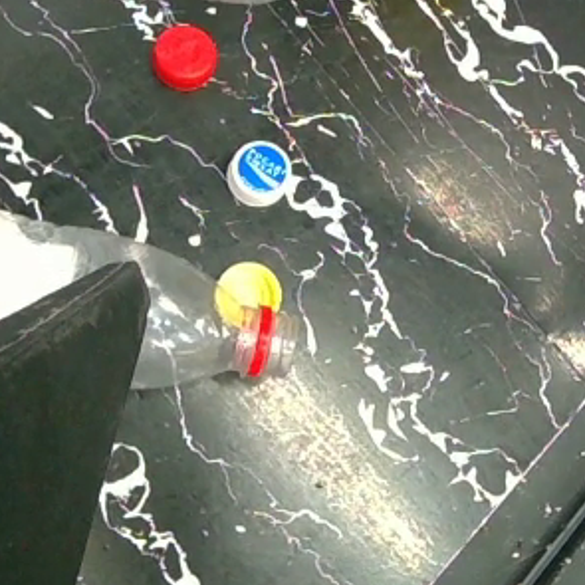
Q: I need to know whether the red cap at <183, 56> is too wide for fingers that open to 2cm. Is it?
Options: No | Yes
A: Yes
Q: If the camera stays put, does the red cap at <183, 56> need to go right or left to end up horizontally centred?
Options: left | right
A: right
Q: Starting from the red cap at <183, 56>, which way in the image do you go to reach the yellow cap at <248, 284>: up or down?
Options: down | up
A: down
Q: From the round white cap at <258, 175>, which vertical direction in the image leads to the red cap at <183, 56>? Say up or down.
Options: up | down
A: up
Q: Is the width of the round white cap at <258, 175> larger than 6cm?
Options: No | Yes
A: No
